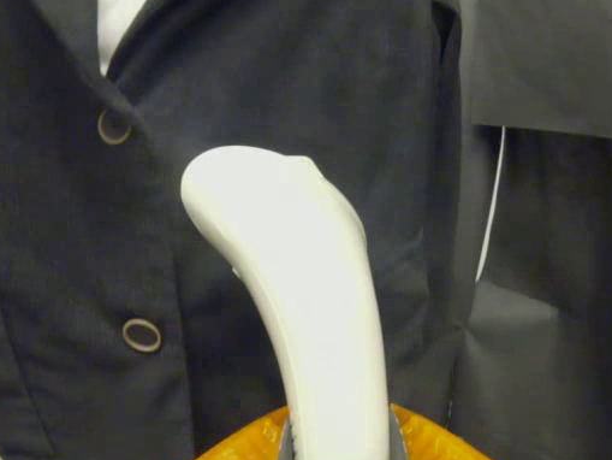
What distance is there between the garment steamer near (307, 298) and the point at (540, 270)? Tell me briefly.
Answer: I get 71.5 cm.
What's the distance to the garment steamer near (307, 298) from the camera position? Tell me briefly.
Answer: Around 12.3 cm.
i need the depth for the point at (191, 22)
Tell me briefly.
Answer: Its depth is about 17.2 cm.
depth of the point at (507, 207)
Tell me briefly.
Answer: It's about 74.2 cm away.
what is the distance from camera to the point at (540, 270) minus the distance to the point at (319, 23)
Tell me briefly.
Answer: Approximately 47.1 cm.
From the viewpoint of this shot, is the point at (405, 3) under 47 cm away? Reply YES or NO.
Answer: YES
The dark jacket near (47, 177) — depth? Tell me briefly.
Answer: Approximately 16.1 cm.
